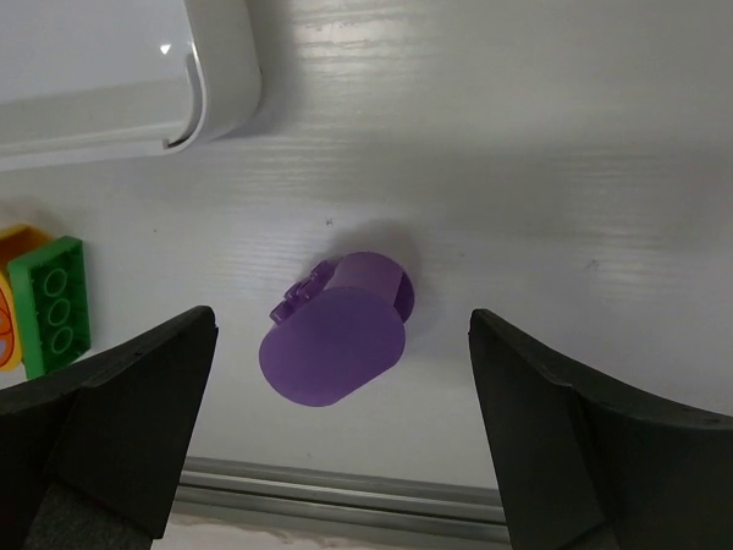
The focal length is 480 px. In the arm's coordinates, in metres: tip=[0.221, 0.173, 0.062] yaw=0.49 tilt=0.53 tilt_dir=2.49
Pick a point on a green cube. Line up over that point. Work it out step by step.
Green cube: pixel (45, 276)
Going straight down, the gripper lands at: (354, 294)
Offset right in the image ≈ -0.142 m
Offset up in the image ≈ -0.013 m (as if seen from straight overhead; perspective puts the point's pixel above the landing spot)
Image right, in the arm's axes = (cos(yaw), sin(yaw)) = (cos(0.49), sin(0.49)) = (0.882, 0.471)
Image up, in the arm's axes = (-sin(yaw), cos(yaw)) = (-0.471, 0.882)
Move = offset right × image right + offset up × image up = -0.142 × (0.882, 0.471) + (-0.013) × (-0.471, 0.882) = (-0.119, -0.078) m
Target = tip + move = (0.221, 0.173) + (-0.119, -0.078) = (0.102, 0.095) m
Distance to move = √((-0.119)² + (-0.078)²) = 0.142 m
Lined up to begin with (within 0.02 m)? 0.142 ≥ 0.02, so no
